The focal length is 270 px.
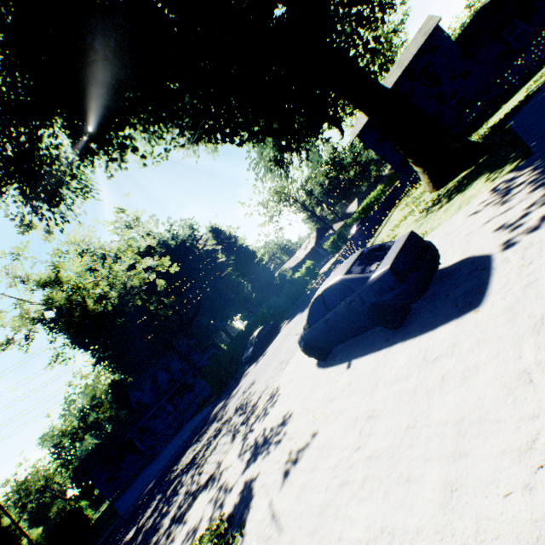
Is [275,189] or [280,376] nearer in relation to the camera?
[280,376]

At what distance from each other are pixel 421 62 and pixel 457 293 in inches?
1152

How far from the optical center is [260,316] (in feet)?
106

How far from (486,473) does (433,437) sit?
699 millimetres

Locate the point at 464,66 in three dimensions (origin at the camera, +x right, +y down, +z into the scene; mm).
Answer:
(16318, -17476, 23156)

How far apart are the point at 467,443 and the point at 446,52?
31.9 meters

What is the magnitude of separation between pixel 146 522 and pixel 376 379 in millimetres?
12313

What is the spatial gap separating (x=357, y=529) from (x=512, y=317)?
2998mm

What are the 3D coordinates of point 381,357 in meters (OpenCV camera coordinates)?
(2.13, 1.65, 5.30)

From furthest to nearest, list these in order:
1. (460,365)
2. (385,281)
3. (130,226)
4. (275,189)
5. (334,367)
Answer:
(275,189)
(130,226)
(334,367)
(385,281)
(460,365)

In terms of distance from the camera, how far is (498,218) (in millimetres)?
5754

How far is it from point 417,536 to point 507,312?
8.87 feet

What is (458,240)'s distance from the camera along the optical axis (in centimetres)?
664

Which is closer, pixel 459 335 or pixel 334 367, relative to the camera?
pixel 459 335

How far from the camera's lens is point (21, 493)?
2483 inches

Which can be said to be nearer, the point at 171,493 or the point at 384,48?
the point at 171,493

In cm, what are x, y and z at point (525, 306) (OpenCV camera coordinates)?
(306, 41, 329)

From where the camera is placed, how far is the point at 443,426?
2949mm

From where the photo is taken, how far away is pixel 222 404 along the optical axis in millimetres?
19609

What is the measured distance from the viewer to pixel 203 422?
20.2 metres

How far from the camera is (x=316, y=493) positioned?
3.81 metres

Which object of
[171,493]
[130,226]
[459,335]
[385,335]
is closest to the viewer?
[459,335]

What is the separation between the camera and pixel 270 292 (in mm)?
40812
